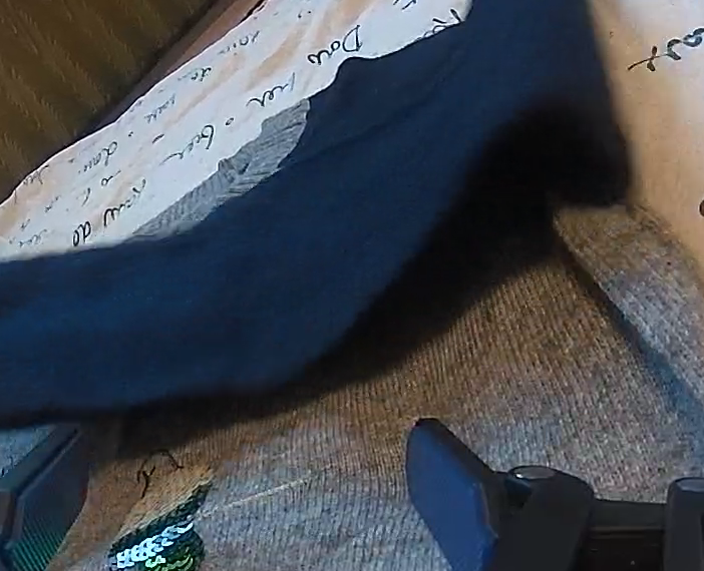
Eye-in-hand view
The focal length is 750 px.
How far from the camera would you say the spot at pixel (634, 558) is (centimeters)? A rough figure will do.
8 centimeters, roughly.
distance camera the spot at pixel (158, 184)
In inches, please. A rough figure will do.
17 inches from the camera.
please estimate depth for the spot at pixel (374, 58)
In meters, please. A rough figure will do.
0.32 meters from the camera.
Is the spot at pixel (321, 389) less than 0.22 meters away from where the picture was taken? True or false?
true
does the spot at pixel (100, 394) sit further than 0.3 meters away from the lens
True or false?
false
